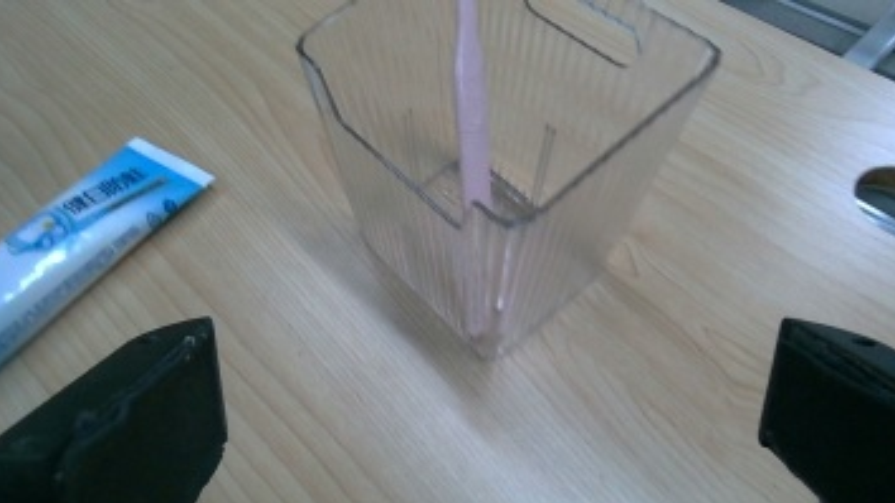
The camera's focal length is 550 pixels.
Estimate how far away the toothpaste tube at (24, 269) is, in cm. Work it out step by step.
Real size ≈ 3.8 cm
Opposite edges: (2, 244), (60, 310)
Size in pixels = √((60 − 2)² + (310 − 244)²) = 88 px
Depth = focal length × real size / size in pixels = 550 × 3.8 / 88 = 23.8 cm
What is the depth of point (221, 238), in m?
0.28
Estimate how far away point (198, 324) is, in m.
0.08
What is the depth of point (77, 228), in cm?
25.6
